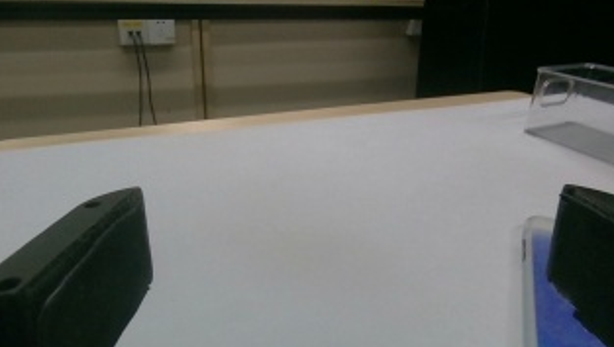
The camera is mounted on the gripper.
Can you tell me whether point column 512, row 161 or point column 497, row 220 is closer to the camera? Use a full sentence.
Of point column 497, row 220 and point column 512, row 161, the one nearer the lens is point column 497, row 220.
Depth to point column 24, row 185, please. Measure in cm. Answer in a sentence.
The distance from the camera to point column 24, row 185 comes out to 32.5 cm.
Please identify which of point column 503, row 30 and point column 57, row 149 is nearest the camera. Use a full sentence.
Looking at point column 503, row 30 and point column 57, row 149, the camera sits closer to point column 57, row 149.
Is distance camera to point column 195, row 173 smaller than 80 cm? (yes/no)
yes
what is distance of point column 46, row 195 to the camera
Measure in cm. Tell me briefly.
The camera depth at point column 46, row 195 is 31.3 cm.
